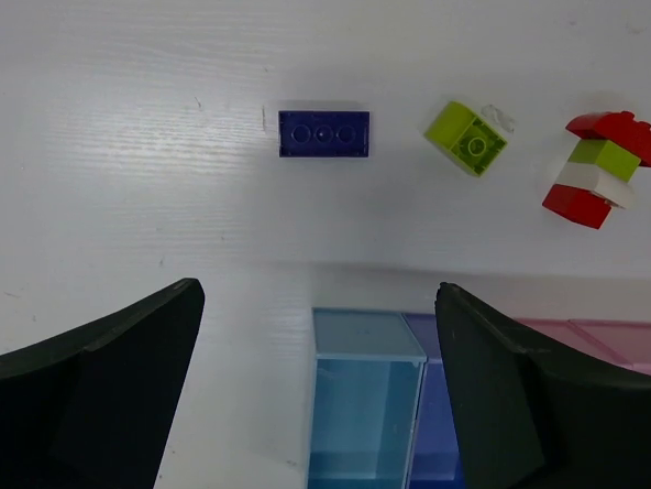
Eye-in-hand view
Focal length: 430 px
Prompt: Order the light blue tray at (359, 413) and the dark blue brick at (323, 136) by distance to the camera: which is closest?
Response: The dark blue brick.

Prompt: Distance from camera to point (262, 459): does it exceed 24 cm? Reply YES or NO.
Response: YES.

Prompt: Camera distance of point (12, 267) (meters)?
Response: Approximately 0.323 m.

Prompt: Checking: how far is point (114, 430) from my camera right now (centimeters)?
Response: Approximately 9.1 cm.

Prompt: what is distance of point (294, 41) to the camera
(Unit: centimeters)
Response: Approximately 29.6 cm.

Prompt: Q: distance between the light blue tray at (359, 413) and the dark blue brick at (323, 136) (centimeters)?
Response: Approximately 23.4 cm.

